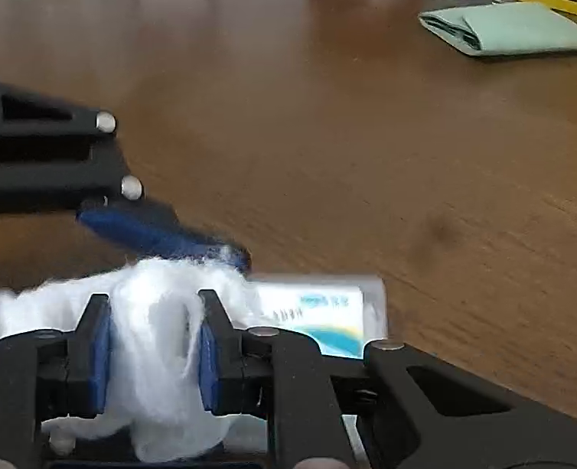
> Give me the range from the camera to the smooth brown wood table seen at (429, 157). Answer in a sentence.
The depth at the smooth brown wood table seen at (429, 157) is 12.4 inches.
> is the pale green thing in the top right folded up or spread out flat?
folded up
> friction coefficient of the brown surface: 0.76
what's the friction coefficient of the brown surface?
0.76
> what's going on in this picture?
a black gripper with blue pads is holding some soft white material over a brown table, with a package with a white, blue and yellow label beneath it and a pale green cloth in the top right corner.
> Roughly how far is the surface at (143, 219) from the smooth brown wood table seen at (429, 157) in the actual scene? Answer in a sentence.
The actual distance between the surface at (143, 219) and the smooth brown wood table seen at (429, 157) is close to 7.3 inches.
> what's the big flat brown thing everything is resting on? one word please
table
